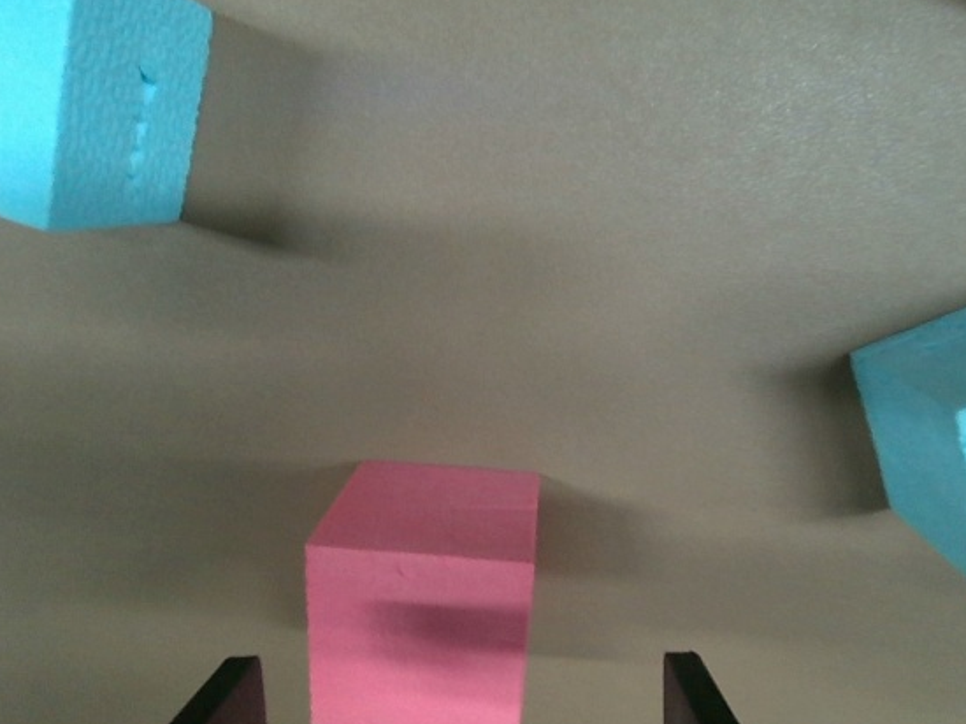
Relative to the red block at (422, 552), the teal block at (965, 394) is on the right in the image.
The way the teal block at (965, 394) must go, vertically in the frame, to land at the red block at (422, 552) is down.
